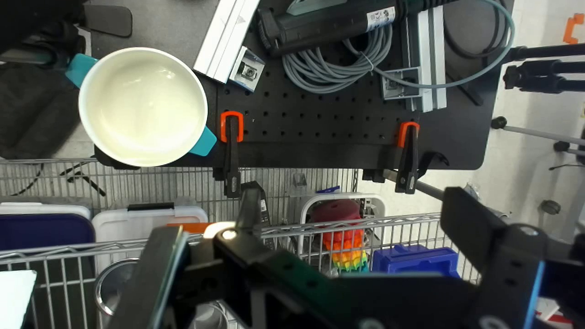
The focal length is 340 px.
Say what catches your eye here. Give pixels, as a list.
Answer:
- cream bowl [143,107]

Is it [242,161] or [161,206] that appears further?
[161,206]

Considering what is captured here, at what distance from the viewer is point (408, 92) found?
0.497 metres

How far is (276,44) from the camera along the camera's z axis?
0.403 m

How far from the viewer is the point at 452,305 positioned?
83mm

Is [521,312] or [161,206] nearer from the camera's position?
[521,312]

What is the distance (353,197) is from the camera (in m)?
1.065

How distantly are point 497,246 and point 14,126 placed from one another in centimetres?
110.3

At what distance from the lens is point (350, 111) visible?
491mm

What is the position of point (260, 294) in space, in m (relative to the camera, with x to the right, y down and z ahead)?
(-0.009, 0.038, 0.098)

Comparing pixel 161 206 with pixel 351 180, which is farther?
pixel 351 180

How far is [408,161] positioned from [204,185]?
80.7 cm

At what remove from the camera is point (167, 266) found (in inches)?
3.70

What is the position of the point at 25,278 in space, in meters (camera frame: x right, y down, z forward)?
(-0.345, 0.146, 0.433)

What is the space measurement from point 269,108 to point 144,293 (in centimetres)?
38.1

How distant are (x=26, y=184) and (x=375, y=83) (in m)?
1.072

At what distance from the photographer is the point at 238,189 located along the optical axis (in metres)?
0.437

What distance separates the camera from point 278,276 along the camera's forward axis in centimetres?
8.5
